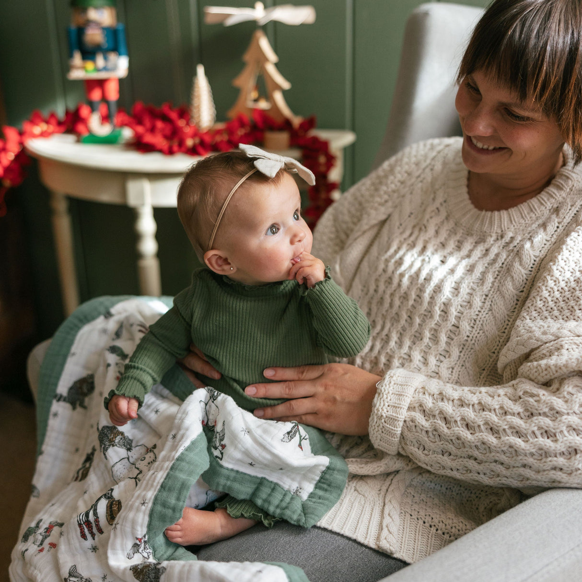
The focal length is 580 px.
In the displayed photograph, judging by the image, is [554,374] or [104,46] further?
[104,46]

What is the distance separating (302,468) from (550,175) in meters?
0.66

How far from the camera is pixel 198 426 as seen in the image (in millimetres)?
879

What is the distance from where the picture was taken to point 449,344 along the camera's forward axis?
1.00 meters

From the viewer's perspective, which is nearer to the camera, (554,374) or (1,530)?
(554,374)

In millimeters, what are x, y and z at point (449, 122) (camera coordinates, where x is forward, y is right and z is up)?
(1433, 394, 417)

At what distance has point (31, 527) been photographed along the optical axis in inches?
37.5

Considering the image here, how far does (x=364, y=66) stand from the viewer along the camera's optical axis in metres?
1.86

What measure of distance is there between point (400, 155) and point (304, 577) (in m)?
0.89

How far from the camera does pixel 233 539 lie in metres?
0.89

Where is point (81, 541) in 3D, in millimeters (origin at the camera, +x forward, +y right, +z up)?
(865, -314, -375)

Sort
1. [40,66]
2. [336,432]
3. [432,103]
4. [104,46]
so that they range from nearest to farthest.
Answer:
[336,432] → [432,103] → [104,46] → [40,66]

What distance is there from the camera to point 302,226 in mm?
904

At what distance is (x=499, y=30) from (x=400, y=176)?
39cm

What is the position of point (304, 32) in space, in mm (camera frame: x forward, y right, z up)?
(1873, 43, 838)

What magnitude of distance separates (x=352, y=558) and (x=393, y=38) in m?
1.53

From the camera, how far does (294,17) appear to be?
170 cm

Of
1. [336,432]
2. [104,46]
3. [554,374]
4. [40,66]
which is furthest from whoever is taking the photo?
[40,66]

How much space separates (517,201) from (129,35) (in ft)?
5.26

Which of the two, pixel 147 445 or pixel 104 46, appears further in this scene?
pixel 104 46

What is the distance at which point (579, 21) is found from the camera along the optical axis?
0.85 meters

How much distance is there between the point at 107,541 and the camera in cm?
84

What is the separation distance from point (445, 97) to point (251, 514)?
3.46 ft
